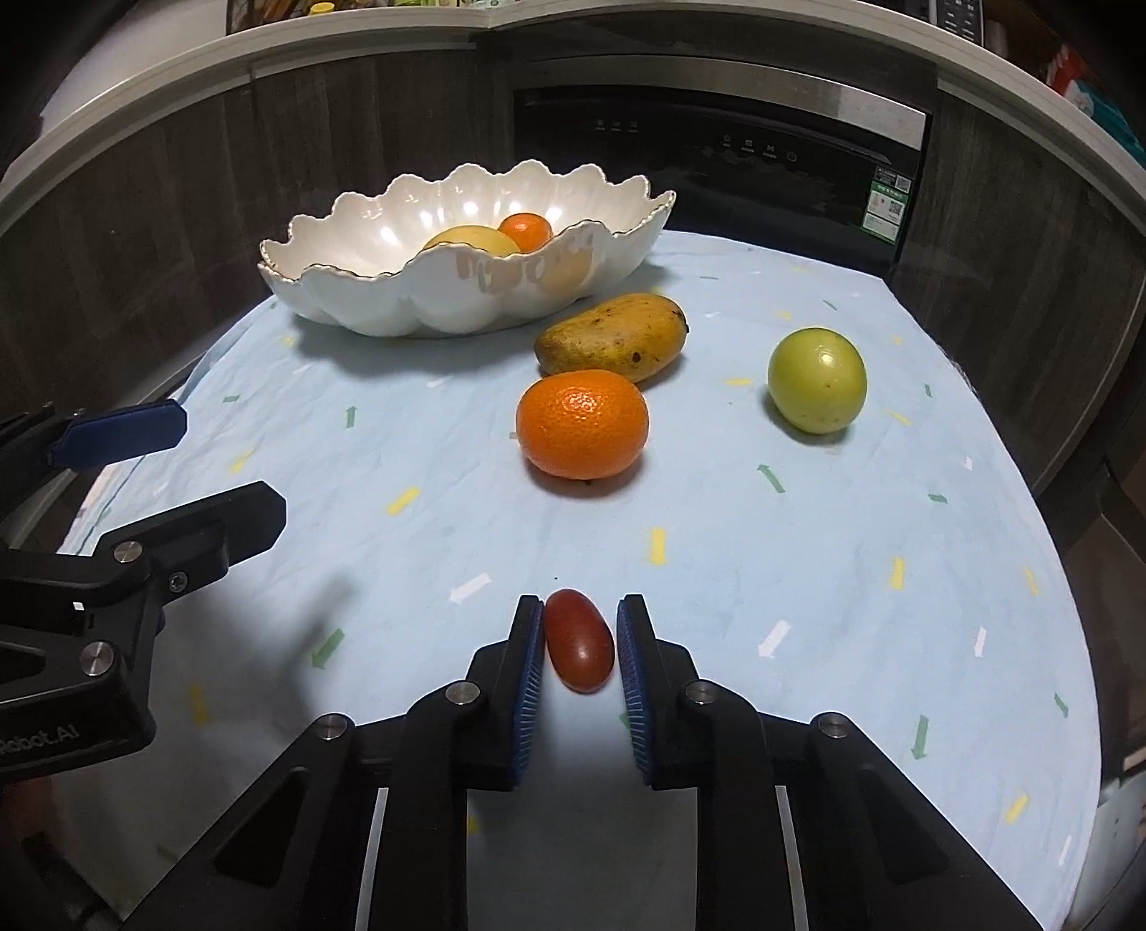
**Edge to edge, how wide is the orange at [582, 425]? No need to be exact. Spell it out.**
five centimetres

**When you look at this picture and think about how far things are from the camera, which would you say is nearer, the orange at [582, 425] or the small red oval fruit at [579, 638]?**
the small red oval fruit

**Compute the norm of the vector from the orange at [582, 425] to the small red oval fruit at [579, 638]. No need to be exact. Spell it out.**
seven centimetres

